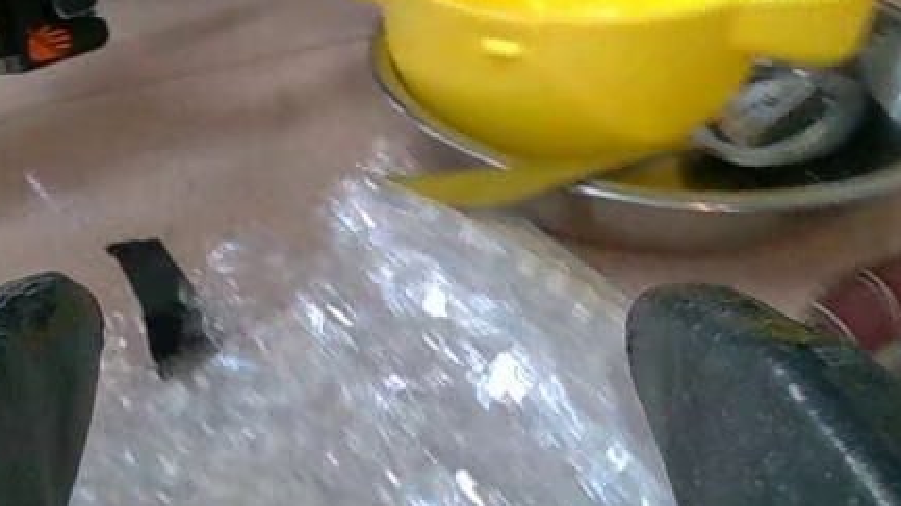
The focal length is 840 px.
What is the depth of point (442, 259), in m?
0.156
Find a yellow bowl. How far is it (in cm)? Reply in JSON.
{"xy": [614, 55], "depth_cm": 19.3}
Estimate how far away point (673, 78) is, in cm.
20.0
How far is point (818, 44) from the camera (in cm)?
19.6
